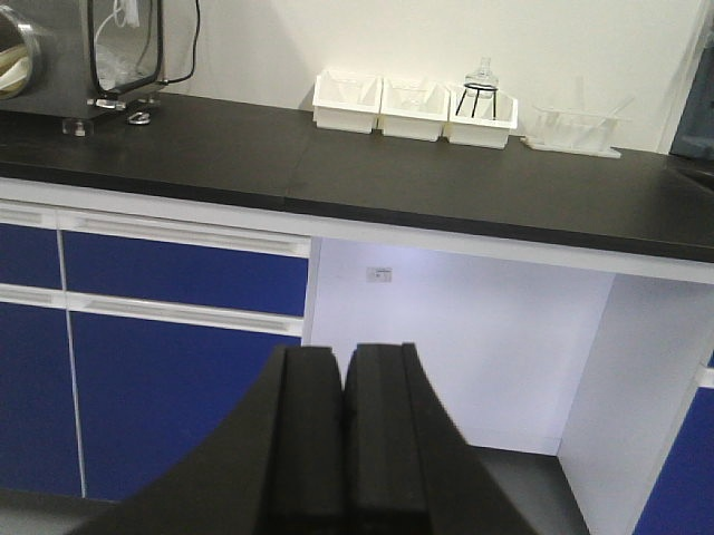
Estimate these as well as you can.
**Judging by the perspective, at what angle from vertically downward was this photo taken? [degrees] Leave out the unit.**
64

